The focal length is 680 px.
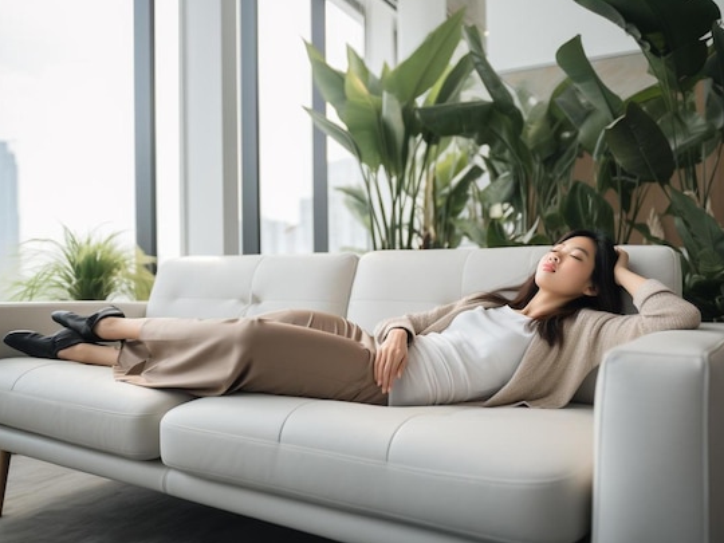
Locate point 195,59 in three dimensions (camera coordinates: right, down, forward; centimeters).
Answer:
(-97, -123, 395)

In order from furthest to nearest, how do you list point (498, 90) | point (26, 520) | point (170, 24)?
point (170, 24)
point (498, 90)
point (26, 520)

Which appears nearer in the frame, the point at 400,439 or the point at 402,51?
the point at 400,439

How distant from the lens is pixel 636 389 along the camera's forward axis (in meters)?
1.06

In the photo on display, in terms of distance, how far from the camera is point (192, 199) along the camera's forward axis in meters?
3.96

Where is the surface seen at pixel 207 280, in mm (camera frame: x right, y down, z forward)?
(-569, 34, 2498)

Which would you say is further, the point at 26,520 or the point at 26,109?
the point at 26,109

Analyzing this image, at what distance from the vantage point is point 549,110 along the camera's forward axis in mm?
2901

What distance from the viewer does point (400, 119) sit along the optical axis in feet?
9.67

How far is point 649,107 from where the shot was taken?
263 cm

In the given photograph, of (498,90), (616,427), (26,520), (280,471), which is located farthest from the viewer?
(498,90)

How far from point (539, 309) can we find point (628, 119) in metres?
0.68

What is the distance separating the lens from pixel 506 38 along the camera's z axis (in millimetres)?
3921

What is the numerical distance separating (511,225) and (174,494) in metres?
3.12

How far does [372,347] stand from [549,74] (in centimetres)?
265

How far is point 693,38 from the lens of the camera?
202 centimetres

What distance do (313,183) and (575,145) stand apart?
2550 mm

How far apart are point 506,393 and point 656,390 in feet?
1.89

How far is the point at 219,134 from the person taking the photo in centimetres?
385

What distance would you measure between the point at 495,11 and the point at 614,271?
107 inches

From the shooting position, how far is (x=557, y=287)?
68.5 inches

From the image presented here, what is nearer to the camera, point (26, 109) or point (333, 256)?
point (333, 256)

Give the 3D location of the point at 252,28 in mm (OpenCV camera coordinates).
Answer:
(-688, -1530, 4280)
